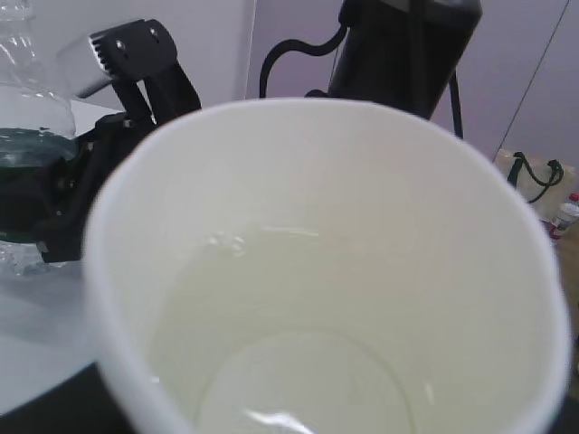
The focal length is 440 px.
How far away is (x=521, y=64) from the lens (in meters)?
1.712

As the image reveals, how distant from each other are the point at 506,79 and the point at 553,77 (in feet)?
0.580

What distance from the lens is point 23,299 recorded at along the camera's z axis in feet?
0.869

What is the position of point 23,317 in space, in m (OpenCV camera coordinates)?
(-0.151, 0.065, 0.254)

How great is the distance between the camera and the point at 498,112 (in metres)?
1.821

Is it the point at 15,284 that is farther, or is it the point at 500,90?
the point at 500,90

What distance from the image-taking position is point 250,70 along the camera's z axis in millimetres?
1669

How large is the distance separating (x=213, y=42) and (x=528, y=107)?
51.62 inches

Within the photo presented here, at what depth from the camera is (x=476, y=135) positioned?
1882 mm

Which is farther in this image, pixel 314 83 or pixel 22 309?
pixel 314 83

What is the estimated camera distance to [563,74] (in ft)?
5.670

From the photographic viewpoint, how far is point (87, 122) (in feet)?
1.507

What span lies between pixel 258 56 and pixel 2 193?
153.8cm

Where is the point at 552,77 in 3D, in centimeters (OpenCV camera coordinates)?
(101.4, -48.3, 173.4)

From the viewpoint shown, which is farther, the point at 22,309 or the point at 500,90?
the point at 500,90

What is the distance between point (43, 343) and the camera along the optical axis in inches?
9.58

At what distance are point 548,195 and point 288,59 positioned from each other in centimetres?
129.7
